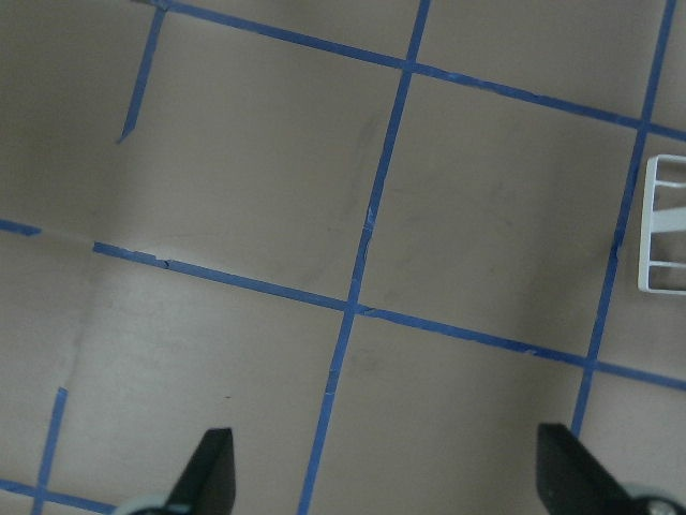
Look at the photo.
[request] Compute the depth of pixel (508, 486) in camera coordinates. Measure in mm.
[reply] It's 477 millimeters away.
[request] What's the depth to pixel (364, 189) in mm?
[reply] Maybe 476 millimeters.
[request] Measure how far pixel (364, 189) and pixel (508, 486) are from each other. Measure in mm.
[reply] About 316 millimeters apart.
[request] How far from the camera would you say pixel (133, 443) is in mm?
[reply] 470 millimeters.
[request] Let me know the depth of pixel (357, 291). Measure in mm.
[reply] Somewhere near 475 millimeters.
